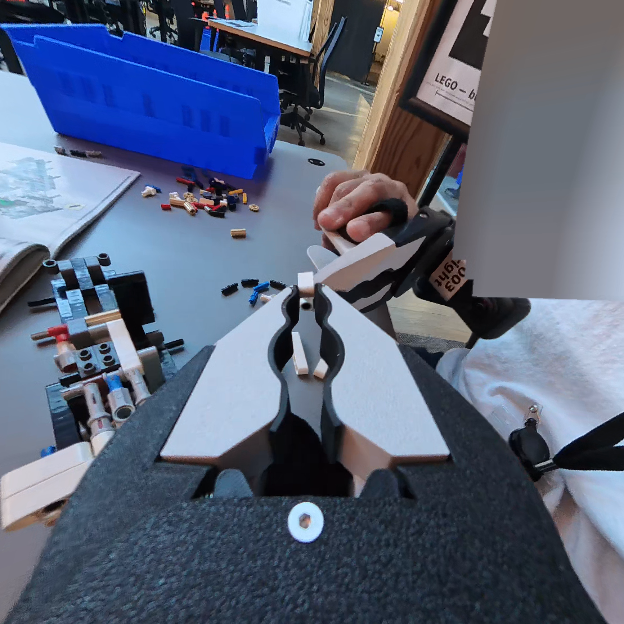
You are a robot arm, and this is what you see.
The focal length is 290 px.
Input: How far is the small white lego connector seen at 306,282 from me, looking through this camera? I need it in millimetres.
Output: 144 millimeters.
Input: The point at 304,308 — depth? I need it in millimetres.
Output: 163 millimeters.
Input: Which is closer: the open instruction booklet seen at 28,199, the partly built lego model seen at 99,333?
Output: The partly built lego model.
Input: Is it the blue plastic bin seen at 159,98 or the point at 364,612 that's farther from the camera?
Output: The blue plastic bin seen at 159,98.
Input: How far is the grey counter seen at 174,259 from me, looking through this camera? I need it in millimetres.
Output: 274 millimeters.
